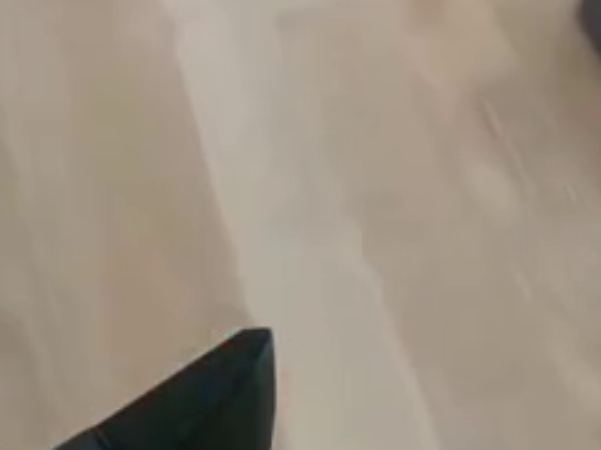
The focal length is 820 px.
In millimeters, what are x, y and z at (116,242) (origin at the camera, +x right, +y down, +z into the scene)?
(-65, 6, 301)

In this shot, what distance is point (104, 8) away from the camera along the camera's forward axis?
0.366 m

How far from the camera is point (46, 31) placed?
1.184 feet

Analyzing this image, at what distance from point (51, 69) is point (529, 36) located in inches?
7.99

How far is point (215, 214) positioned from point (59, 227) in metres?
0.057

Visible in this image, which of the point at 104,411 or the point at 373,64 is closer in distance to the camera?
the point at 104,411

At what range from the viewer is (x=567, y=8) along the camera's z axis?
13.91 inches

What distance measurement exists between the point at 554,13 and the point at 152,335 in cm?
22.0

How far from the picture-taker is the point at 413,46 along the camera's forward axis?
34.6 cm

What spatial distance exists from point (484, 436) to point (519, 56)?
167 millimetres

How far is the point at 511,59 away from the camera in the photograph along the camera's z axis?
0.339m

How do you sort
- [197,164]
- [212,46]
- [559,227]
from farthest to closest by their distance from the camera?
1. [212,46]
2. [197,164]
3. [559,227]

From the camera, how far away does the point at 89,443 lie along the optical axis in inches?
2.92

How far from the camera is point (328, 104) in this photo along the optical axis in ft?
1.086

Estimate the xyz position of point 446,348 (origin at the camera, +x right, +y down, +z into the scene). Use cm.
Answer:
(5.0, 4.1, 27.2)

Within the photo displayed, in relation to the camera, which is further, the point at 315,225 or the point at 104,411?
the point at 315,225

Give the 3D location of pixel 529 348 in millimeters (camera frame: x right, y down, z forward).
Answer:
(78, 42, 270)

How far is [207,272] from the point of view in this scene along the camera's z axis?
29.3 cm

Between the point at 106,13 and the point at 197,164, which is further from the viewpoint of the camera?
the point at 106,13

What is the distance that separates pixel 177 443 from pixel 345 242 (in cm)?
22.5

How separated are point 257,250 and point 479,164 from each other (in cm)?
9.1

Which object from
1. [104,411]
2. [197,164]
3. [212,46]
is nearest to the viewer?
[104,411]

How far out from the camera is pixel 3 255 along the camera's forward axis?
0.989ft
